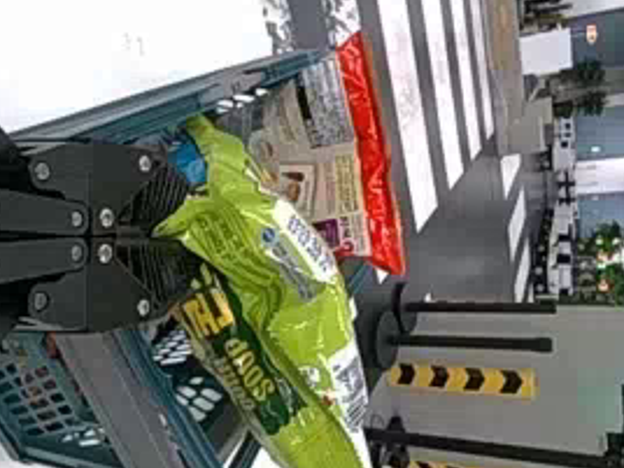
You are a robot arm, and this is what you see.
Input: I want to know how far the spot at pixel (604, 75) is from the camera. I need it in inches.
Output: 510.2 inches.
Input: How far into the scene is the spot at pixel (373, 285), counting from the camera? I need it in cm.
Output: 271.9 centimeters.
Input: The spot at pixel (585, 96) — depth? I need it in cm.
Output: 1323.1 centimeters.
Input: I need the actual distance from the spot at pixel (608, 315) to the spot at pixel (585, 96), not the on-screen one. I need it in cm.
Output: 1270.7 centimeters.
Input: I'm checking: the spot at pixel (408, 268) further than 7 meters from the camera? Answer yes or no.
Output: No.
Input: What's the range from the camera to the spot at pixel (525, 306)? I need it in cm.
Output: 272.7 centimeters.
